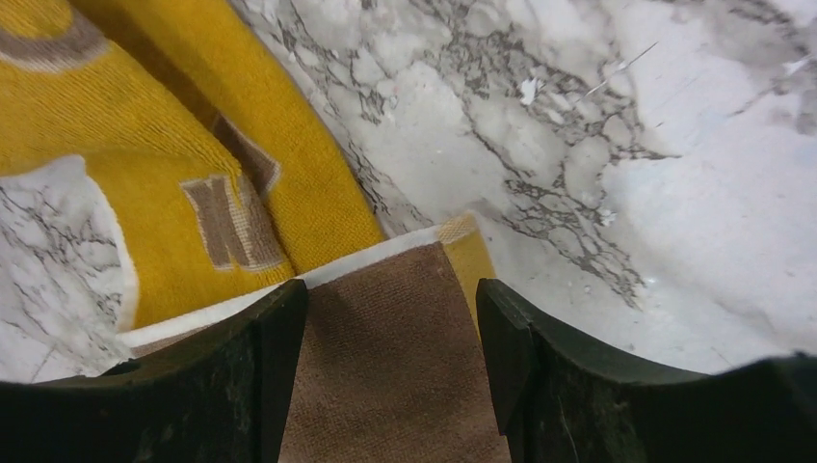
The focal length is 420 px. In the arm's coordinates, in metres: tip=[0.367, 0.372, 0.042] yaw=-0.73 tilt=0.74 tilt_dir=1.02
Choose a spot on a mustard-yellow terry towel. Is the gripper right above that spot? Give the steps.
Mustard-yellow terry towel: at (166, 98)
Spot straight below the gripper: (395, 281)
Error right in the picture: about -0.075 m
Error up in the picture: about 0.066 m
Picture right, in the arm's axes = (cos(yaw), sin(yaw)) = (cos(-0.73), sin(-0.73)) = (0.745, -0.667)
Picture up, in the arm's axes = (-sin(yaw), cos(yaw)) = (0.667, 0.745)
Move = error right * picture right + error up * picture up = -0.075 * (0.745, -0.667) + 0.066 * (0.667, 0.745) = (-0.012, 0.099) m
Goal = tip + move = (0.367, 0.372) + (-0.012, 0.099) = (0.355, 0.471) m
Length of the move = sqrt((-0.012)^2 + 0.099^2) = 0.100 m
Lined up (within 0.02 m)? 0.100 >= 0.02, so no
